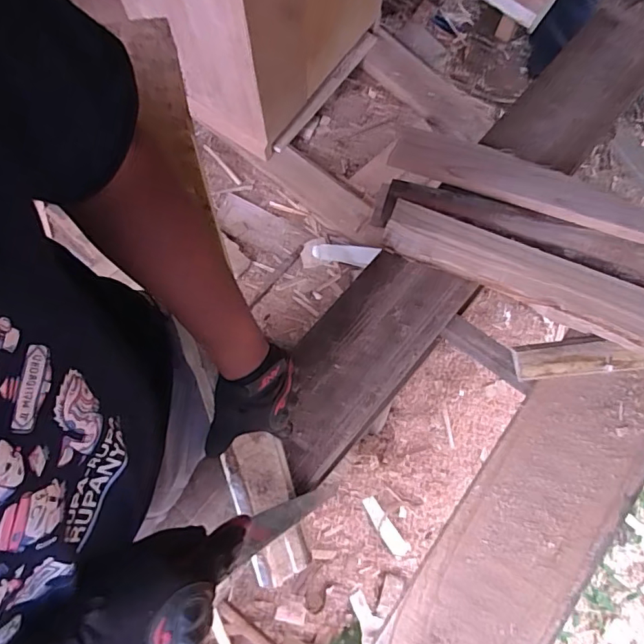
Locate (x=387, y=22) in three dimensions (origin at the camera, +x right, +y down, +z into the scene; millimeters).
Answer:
(214, -971, 1654)

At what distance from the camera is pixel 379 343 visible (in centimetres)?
73.3

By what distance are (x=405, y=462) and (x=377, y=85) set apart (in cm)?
118.2

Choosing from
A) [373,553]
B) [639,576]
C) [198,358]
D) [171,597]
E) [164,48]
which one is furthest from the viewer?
[639,576]

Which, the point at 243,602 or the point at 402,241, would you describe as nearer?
the point at 402,241

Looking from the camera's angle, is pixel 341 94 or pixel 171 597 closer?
pixel 171 597

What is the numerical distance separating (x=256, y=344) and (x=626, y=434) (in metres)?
0.546

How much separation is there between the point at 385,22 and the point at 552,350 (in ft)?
4.562

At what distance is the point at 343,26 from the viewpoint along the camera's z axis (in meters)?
1.432

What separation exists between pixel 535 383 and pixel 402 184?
362mm

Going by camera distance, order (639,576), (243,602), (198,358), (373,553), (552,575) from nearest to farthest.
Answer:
(198,358)
(552,575)
(243,602)
(373,553)
(639,576)

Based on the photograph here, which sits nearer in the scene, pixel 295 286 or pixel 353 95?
pixel 295 286

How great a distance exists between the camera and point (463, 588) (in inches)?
24.71

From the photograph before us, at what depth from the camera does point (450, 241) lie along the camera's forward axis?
2.379 ft

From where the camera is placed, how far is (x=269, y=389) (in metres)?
0.524

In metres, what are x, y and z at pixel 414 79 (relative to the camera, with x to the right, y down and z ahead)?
(0.291, -0.763, 1.596)

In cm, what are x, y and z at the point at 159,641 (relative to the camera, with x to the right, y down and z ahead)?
(-11.5, 22.5, 33.3)

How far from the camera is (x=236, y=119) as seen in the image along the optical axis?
1.397m

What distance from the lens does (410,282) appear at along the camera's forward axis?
2.492 ft

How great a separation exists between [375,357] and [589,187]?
41.5cm

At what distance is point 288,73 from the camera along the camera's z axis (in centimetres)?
132.6

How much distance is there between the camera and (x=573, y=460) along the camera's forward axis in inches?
26.40

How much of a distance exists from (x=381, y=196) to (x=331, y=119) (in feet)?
2.948
